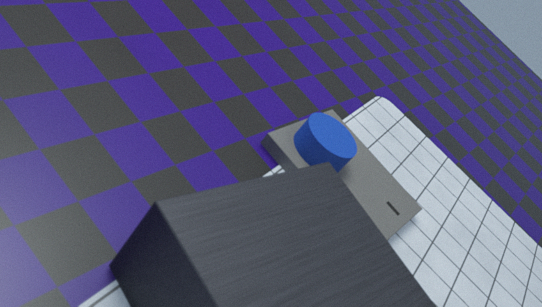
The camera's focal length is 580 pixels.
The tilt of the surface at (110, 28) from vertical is 90°.
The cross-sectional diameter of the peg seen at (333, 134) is 1.5 inches.
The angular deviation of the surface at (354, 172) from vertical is 90°.
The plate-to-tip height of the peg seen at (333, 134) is 0.7 inches.
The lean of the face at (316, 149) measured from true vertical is 0°.
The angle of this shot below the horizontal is 34°.
